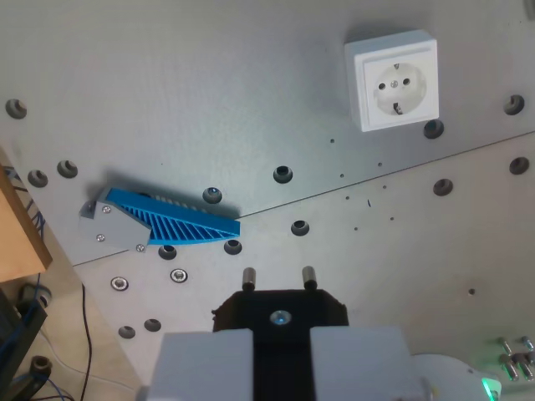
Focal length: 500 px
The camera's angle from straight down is 27°.
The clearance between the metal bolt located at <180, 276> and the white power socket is 0.234 m.
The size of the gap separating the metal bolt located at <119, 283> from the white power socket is 0.286 m.
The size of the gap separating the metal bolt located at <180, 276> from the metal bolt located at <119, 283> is 0.046 m.
